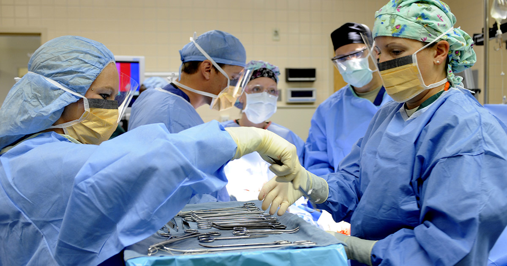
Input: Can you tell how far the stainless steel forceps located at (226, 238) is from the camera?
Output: 118 centimeters
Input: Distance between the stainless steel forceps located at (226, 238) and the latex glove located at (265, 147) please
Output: 25 centimeters
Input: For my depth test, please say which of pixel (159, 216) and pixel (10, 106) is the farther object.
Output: pixel (10, 106)
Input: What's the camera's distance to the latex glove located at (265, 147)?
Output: 132 centimeters
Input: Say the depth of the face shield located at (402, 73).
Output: 142 centimeters
